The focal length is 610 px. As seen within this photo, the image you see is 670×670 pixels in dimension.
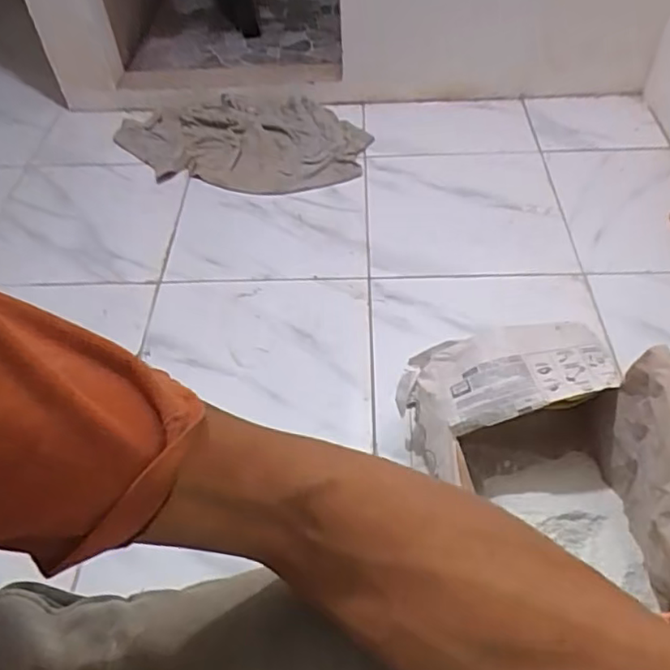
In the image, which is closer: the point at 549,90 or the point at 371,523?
the point at 371,523

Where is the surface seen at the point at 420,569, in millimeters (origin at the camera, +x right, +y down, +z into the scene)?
(37, 100, 262)

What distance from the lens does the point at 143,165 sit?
1.37 meters

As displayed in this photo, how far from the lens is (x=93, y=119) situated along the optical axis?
61.67 inches

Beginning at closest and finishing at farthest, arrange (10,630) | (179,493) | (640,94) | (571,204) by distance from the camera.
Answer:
(179,493), (10,630), (571,204), (640,94)

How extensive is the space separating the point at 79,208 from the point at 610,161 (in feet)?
3.79

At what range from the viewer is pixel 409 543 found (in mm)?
264

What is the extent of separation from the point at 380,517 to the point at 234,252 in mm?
981

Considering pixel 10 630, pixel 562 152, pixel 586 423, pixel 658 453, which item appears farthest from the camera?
pixel 562 152

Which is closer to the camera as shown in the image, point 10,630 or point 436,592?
point 436,592

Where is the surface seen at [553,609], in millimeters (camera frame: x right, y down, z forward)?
(90, 114, 254)

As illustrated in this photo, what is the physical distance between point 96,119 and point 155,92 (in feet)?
0.61

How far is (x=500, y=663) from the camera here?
0.832ft

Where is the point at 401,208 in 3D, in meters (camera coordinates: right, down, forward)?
(0.139, -0.264, 1.272)

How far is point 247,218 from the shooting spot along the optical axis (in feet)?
4.21

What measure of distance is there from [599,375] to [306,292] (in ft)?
1.76

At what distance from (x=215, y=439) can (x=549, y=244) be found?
3.322 ft

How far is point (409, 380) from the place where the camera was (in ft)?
2.85

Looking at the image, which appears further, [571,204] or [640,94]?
[640,94]

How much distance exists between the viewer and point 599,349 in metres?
0.80

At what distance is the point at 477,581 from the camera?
25.8 cm

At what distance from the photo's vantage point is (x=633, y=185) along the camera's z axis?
1.25 m

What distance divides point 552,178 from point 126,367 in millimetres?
1231
